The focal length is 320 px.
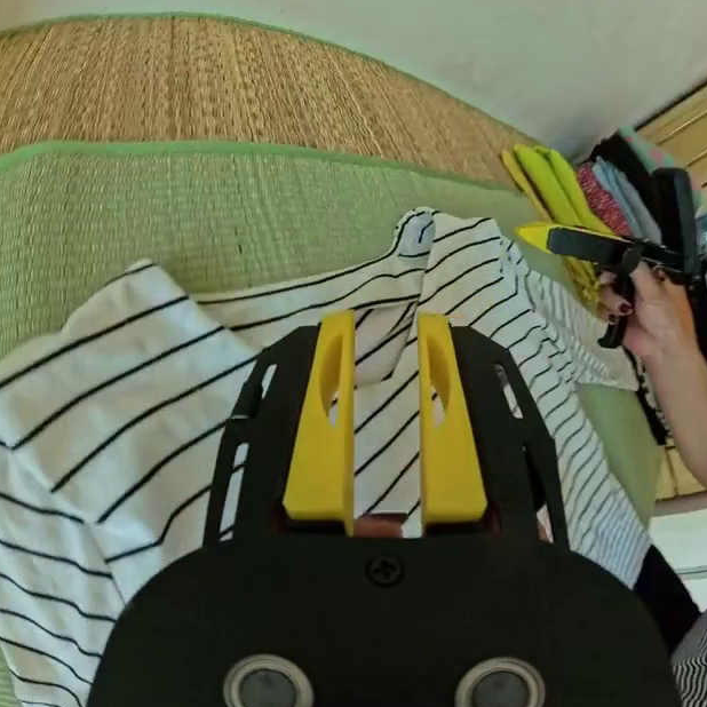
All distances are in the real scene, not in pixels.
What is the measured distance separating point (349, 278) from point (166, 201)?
146 millimetres

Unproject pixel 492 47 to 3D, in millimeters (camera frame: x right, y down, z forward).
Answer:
(268, -621, 426)

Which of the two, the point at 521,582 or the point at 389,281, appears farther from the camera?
the point at 389,281

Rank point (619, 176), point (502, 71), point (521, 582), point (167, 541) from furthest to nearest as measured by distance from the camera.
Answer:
point (619, 176)
point (502, 71)
point (167, 541)
point (521, 582)

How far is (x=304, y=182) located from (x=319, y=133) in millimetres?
93

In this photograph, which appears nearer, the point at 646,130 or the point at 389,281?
the point at 389,281

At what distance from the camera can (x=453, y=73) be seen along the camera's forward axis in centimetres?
49.1

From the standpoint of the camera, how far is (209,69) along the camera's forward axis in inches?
9.10

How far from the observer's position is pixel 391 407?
0.227 metres

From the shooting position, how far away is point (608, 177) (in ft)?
2.347

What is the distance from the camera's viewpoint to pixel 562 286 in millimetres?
470

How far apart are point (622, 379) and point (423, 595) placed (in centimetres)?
71.8

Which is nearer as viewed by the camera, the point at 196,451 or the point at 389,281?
the point at 196,451

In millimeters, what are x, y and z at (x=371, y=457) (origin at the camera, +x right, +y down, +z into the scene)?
(11, 68, 205)

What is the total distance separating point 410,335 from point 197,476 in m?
0.182

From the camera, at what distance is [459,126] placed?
0.500 meters

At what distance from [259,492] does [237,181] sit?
0.753ft

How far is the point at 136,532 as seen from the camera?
12.7 cm

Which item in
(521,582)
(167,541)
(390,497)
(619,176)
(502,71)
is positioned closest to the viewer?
(521,582)

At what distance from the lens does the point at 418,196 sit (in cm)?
34.4

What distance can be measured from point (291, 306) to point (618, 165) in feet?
3.729

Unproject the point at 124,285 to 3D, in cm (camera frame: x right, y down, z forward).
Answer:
(-13.2, -3.6, 15.6)

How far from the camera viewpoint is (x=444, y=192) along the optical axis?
38.4cm
